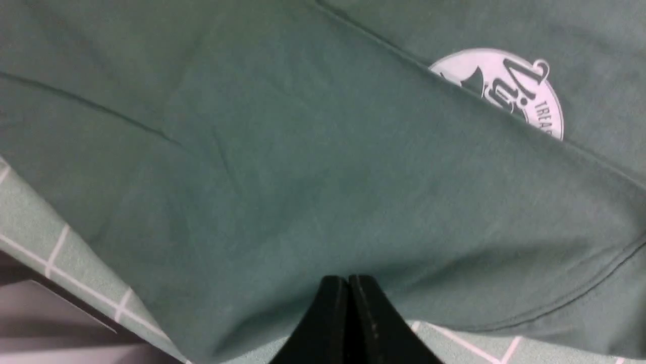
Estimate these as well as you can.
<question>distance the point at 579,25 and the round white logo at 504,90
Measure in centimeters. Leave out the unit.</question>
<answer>4.7</answer>
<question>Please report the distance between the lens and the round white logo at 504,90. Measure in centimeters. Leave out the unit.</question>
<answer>23.2</answer>
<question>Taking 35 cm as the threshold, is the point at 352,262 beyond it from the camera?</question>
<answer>No</answer>
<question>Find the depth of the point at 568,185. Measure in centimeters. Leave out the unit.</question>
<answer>23.1</answer>
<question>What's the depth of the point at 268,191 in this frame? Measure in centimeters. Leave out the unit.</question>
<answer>24.4</answer>
